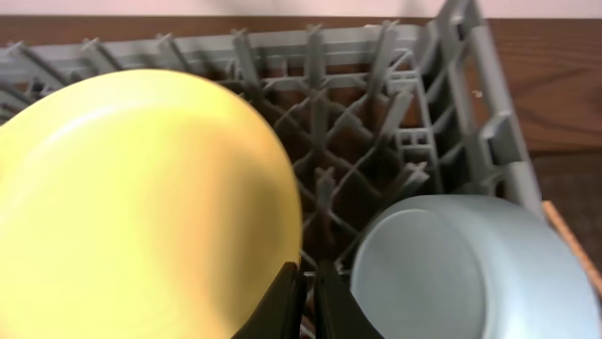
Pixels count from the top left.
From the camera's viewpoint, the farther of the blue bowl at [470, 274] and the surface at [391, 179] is the surface at [391, 179].
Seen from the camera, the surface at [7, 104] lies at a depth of 27.0 cm.
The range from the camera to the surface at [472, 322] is 12.2 cm.
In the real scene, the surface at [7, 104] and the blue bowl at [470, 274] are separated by 37.9 cm, point to point.
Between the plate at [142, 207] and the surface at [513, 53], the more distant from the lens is the surface at [513, 53].
